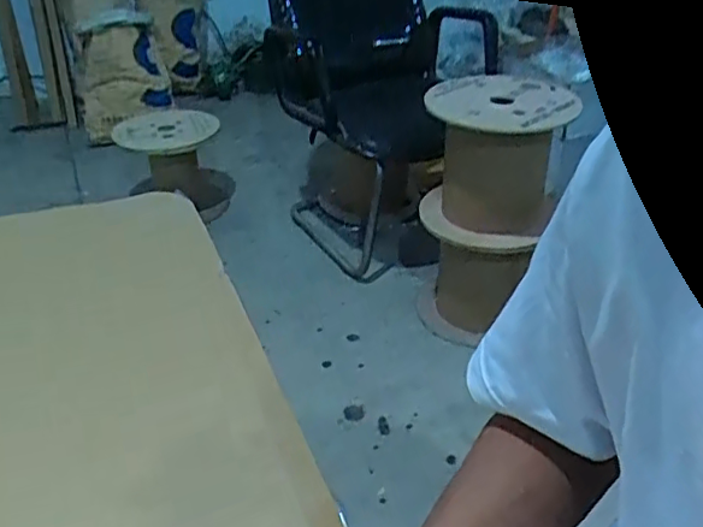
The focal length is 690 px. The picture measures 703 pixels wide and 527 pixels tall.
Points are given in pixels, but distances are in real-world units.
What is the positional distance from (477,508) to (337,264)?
1703 millimetres

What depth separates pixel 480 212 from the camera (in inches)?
63.24

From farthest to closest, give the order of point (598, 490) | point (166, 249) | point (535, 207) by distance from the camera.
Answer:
1. point (535, 207)
2. point (166, 249)
3. point (598, 490)

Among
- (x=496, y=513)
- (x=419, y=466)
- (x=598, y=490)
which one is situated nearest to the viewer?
(x=496, y=513)

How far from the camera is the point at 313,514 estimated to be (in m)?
0.493

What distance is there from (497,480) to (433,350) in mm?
1432

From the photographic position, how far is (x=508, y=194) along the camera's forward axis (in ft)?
5.288

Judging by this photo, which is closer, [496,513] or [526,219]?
[496,513]

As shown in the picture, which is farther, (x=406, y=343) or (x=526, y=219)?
(x=406, y=343)

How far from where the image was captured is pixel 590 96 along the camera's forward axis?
178.8 cm

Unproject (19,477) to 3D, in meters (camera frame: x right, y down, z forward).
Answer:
(-0.342, 0.221, 0.713)

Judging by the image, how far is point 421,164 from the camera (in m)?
2.336

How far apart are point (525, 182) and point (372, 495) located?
0.791 m

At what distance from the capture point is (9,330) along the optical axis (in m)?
0.922

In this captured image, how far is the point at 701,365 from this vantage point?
0.281 metres

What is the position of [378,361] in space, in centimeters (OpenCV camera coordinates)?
(7.1, 25.9, 182.0)

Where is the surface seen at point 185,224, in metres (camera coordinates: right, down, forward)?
(-0.234, -0.055, 0.976)

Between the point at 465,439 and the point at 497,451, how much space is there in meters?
1.218

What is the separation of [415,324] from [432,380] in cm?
22.7

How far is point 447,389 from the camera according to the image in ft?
5.635

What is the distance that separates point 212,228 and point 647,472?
6.832 feet

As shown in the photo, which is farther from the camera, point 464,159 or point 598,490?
point 464,159

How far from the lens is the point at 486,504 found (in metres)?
0.410
